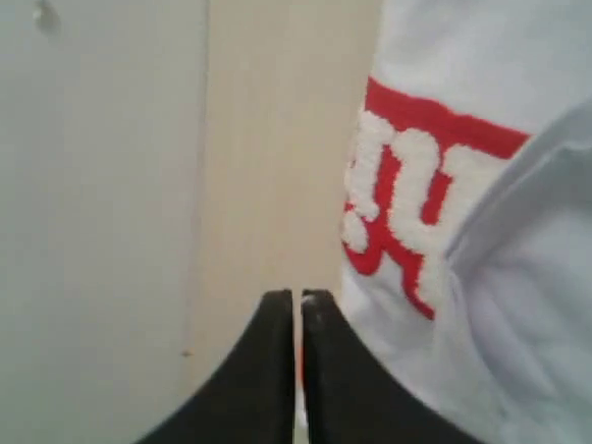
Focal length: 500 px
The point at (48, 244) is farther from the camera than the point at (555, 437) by 21.8 centimetres.
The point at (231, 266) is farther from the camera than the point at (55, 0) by 11.2 centimetres.
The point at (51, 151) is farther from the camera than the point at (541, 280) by 18.8 centimetres.
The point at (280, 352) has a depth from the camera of 8.9 centimetres.
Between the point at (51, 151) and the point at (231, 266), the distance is 17.5 centimetres.
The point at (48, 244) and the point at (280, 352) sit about 40.2 centimetres from each other.
